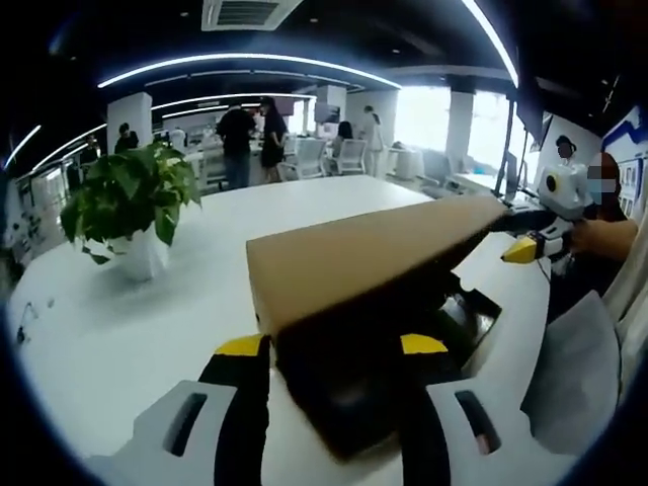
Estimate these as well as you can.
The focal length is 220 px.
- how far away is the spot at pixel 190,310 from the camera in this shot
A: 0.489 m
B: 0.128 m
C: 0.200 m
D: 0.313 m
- D
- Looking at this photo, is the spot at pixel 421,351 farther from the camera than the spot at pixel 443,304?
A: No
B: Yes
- A
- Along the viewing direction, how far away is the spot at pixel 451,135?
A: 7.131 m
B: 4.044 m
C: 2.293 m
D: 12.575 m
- B
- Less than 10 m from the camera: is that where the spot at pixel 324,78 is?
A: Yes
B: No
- A
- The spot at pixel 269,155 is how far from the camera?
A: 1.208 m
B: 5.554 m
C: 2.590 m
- C
